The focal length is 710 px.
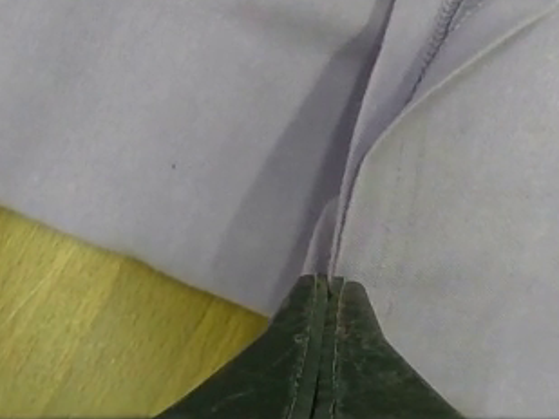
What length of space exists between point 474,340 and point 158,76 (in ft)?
0.383

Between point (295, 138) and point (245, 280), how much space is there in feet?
0.141

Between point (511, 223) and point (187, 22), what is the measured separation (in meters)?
0.107

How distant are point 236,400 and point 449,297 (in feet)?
0.420

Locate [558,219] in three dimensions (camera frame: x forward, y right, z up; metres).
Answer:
(0.200, 0.082, -0.003)

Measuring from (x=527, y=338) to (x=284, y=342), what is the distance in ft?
0.406

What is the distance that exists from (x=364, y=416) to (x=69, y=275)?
144 millimetres

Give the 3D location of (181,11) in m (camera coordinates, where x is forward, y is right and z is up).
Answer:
(0.198, -0.026, 0.054)

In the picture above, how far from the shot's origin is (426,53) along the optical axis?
0.192 m

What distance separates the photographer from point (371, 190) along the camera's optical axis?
194 millimetres

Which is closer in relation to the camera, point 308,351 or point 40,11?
point 308,351

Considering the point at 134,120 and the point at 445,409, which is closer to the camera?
the point at 445,409

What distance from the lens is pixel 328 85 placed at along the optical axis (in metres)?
0.199

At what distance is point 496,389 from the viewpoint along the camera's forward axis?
0.203 m

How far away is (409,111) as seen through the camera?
0.624ft

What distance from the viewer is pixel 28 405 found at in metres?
0.205

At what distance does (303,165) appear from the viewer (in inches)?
7.89

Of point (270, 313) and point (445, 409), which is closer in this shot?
point (445, 409)

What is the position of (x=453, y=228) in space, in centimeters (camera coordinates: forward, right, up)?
(19.8, 5.0, -0.5)

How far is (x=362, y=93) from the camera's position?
198 millimetres

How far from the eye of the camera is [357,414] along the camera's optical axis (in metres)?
0.076
